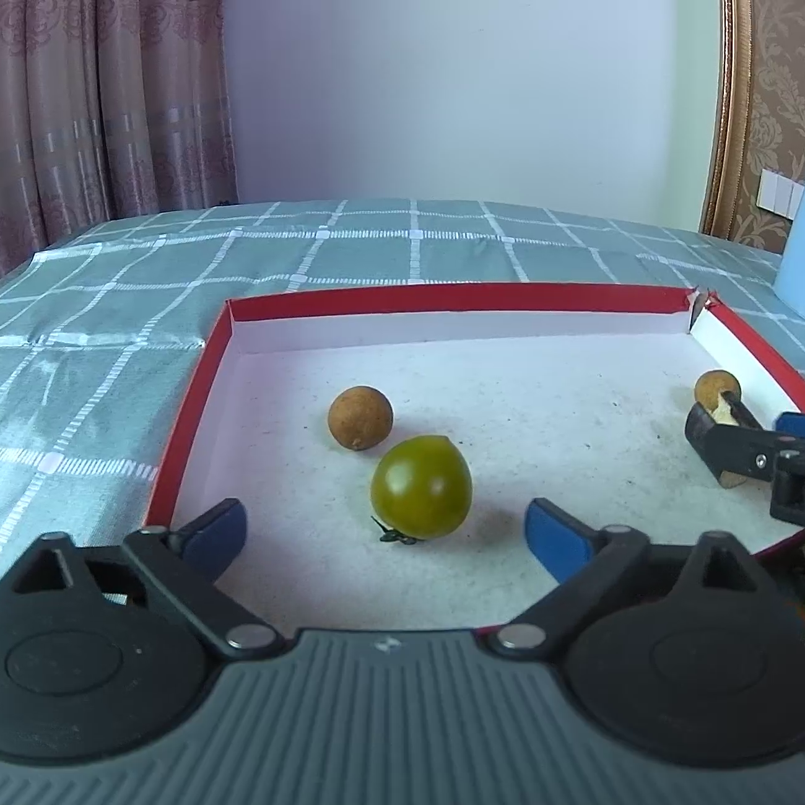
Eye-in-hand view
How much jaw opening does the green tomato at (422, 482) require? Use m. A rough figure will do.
0.03 metres

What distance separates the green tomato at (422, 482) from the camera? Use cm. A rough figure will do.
14 centimetres

